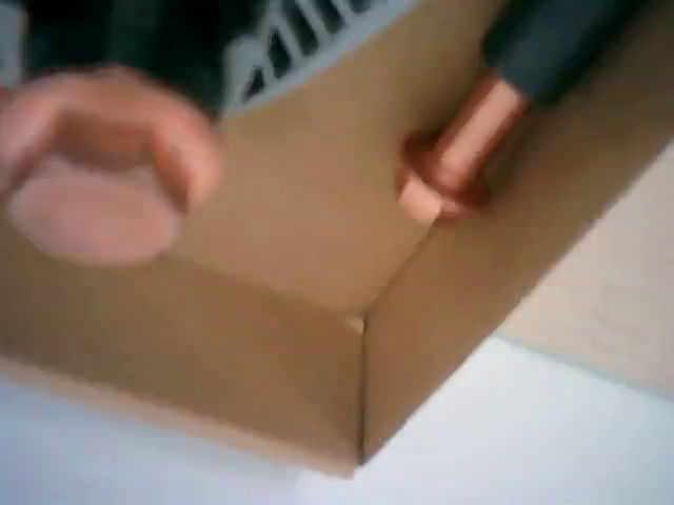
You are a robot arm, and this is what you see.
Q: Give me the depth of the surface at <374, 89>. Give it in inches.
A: 5.8 inches
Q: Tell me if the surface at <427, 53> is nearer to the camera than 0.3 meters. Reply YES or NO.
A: YES
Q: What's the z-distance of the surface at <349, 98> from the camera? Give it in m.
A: 0.149 meters
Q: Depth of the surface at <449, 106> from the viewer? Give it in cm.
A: 14.8 centimeters
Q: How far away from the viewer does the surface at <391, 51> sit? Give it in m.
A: 0.140 meters
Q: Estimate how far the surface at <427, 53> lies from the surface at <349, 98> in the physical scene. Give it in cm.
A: 2.6 centimeters
